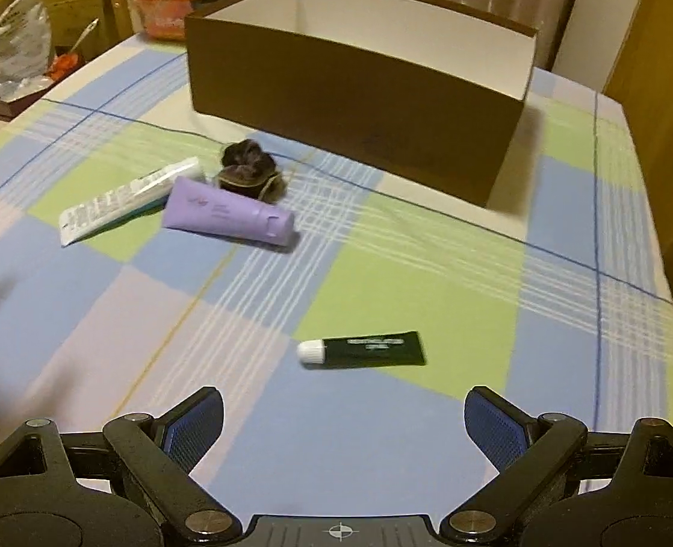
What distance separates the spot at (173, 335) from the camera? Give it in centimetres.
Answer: 28.9 centimetres
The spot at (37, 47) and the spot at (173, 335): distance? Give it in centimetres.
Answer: 122.3 centimetres
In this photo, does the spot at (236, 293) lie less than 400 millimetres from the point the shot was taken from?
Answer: Yes
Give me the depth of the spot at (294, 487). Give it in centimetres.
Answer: 23.2 centimetres
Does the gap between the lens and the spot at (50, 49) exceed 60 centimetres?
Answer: Yes
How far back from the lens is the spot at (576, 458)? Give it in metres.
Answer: 0.075 metres
